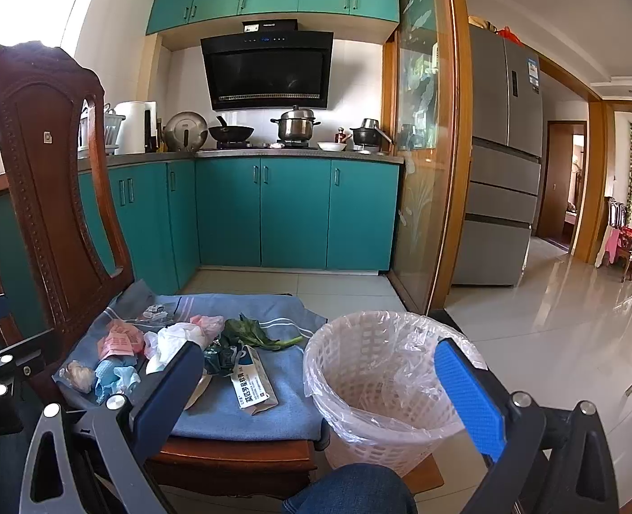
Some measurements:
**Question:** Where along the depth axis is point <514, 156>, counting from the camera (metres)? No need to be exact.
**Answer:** About 1.4 m

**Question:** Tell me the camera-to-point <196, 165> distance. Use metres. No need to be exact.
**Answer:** About 1.5 m

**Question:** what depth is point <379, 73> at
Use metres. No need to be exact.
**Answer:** About 1.8 m

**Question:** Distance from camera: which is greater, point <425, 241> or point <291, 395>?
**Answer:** Point <425, 241>

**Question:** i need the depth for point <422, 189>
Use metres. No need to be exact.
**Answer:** About 1.3 m

